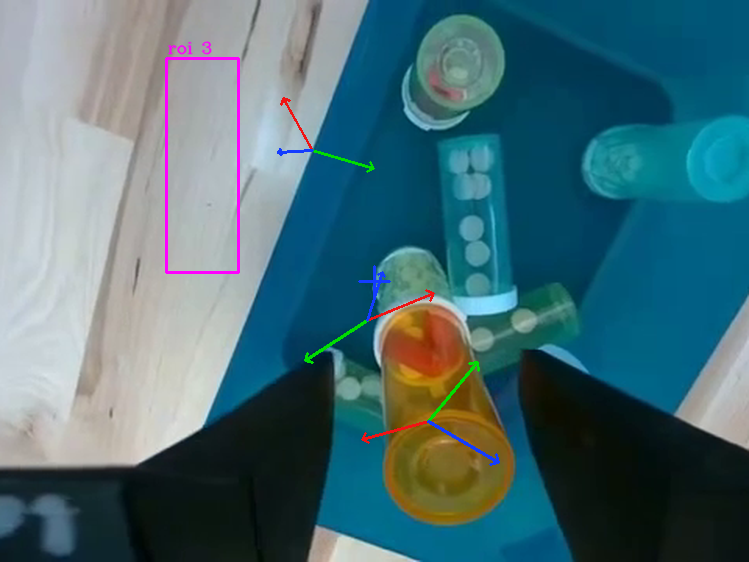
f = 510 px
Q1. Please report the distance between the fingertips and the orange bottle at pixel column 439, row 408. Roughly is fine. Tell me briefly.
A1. Around 2 cm to the orange bottle at pixel column 439, row 408.

